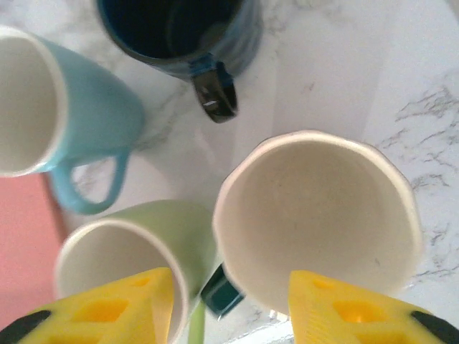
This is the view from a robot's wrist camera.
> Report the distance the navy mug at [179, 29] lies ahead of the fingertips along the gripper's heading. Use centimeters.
18.7 cm
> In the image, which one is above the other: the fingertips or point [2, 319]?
The fingertips
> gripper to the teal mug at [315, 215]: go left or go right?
Right
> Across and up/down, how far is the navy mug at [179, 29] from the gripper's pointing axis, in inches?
1.7 in to the left and 3.3 in up
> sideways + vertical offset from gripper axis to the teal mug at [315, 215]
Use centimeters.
6.6 cm to the right and 4.9 cm down
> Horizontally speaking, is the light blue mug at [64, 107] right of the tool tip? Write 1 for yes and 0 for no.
0
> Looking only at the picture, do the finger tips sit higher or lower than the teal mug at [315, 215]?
Lower
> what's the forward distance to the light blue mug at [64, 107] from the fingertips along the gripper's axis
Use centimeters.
7.8 cm
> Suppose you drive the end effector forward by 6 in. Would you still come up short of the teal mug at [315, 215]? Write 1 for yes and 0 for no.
0
